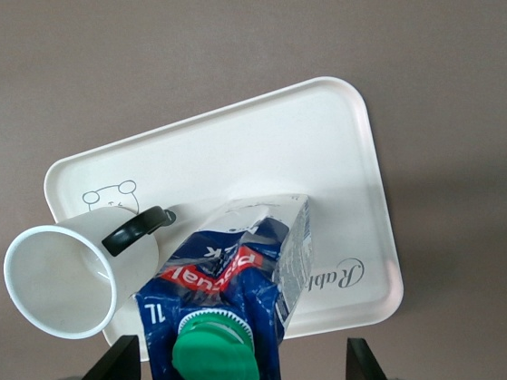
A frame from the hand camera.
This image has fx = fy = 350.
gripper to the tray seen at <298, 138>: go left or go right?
Going by the photo, right.

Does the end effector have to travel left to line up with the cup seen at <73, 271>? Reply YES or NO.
YES

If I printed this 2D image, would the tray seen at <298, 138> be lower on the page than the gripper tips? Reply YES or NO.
NO.

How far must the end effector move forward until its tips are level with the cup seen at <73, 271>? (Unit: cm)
Still 17.2 cm.

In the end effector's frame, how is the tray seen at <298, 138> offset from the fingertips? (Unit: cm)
Move 3.7 cm right, 11.2 cm up and 14.9 cm forward.

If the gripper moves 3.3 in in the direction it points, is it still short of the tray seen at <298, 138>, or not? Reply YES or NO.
YES

